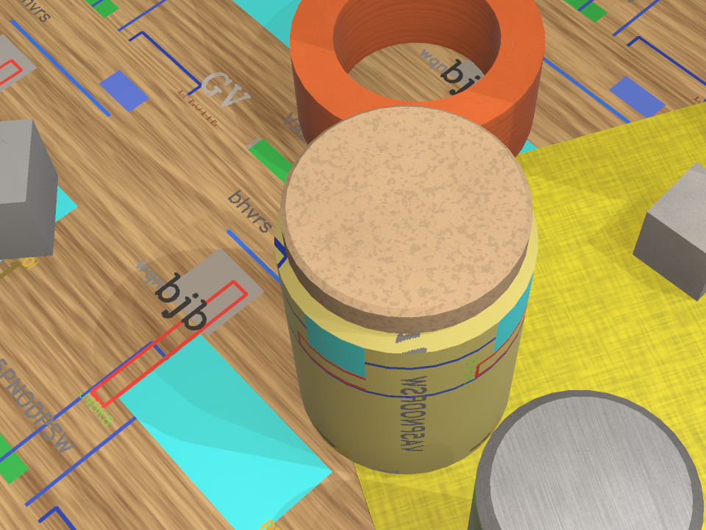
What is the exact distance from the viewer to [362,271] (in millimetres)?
356

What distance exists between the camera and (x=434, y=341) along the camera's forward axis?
0.362m

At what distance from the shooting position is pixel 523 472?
335 mm

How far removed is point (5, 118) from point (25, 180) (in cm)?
8.8

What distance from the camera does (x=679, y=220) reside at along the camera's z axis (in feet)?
1.571

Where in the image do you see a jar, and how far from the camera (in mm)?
(405, 284), 353 mm

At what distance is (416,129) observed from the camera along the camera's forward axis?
15.07 inches

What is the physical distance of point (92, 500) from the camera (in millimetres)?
465

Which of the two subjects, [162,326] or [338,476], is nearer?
[338,476]

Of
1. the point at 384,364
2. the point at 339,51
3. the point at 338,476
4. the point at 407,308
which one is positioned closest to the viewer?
the point at 407,308

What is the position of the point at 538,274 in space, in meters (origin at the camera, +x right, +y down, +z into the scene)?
(0.082, 0.004, 0.508)

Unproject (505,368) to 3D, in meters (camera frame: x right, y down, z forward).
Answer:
(0.055, 0.037, 0.415)

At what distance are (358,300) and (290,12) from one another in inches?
11.18

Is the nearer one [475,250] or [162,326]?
[475,250]

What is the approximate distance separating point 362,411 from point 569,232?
0.158m

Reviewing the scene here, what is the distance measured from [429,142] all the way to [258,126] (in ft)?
0.635

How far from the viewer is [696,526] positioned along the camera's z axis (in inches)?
12.88

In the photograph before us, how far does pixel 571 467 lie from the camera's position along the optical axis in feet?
1.099
